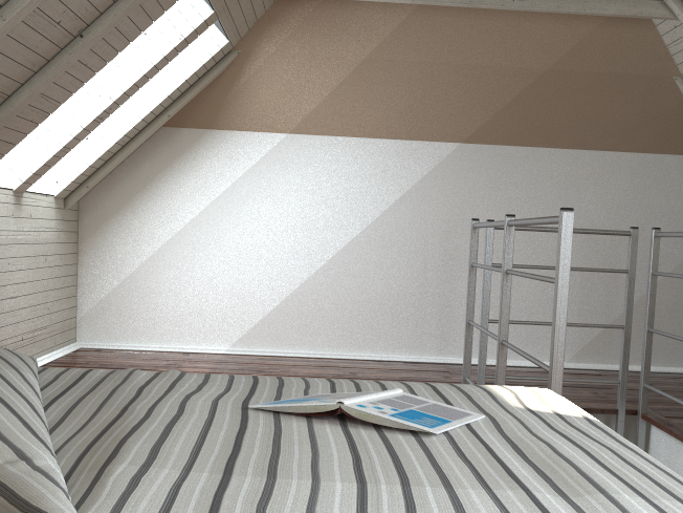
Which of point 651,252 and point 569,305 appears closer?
point 651,252

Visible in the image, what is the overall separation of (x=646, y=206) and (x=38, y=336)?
3.50 metres

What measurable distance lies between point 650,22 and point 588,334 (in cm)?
179

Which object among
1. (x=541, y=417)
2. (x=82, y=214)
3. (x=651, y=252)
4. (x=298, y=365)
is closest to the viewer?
(x=541, y=417)

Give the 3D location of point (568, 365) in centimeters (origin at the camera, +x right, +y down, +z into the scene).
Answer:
(136, 65, 544)

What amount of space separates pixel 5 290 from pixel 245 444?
3.43 m

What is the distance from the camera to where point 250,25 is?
4.97 metres

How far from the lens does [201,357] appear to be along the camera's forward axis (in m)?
5.23

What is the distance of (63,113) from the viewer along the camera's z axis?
168 inches

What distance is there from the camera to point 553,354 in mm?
2463

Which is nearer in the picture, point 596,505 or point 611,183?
point 596,505

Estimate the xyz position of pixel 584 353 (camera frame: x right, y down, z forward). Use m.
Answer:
(1.46, 0.58, 5.46)

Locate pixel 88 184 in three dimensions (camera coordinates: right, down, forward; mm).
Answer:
(-1373, -388, 5101)

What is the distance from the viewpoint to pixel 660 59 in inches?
200

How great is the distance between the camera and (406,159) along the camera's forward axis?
5.42 metres

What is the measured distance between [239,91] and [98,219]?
110cm

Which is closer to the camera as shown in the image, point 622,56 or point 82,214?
point 622,56

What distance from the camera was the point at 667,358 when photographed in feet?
17.9

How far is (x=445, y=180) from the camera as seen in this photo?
5425 millimetres

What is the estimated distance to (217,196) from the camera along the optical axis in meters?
5.41

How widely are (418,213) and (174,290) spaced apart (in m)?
1.50

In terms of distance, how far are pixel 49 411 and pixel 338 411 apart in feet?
1.35

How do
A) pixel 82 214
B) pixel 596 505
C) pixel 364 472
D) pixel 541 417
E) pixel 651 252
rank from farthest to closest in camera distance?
pixel 82 214 → pixel 651 252 → pixel 541 417 → pixel 364 472 → pixel 596 505
